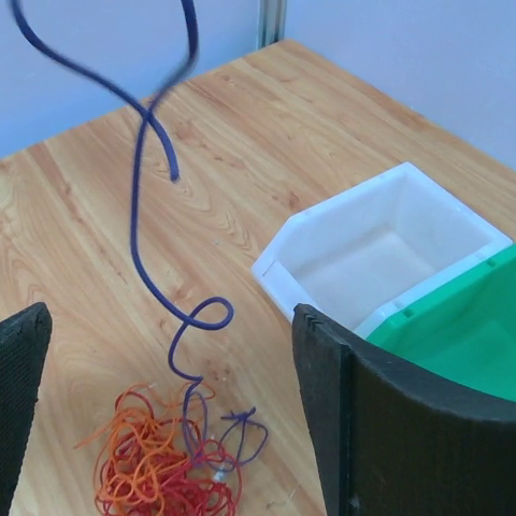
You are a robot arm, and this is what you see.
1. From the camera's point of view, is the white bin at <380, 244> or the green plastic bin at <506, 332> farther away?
white bin
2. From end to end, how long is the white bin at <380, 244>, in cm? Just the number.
19
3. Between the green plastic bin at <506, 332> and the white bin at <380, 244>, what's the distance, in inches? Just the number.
5
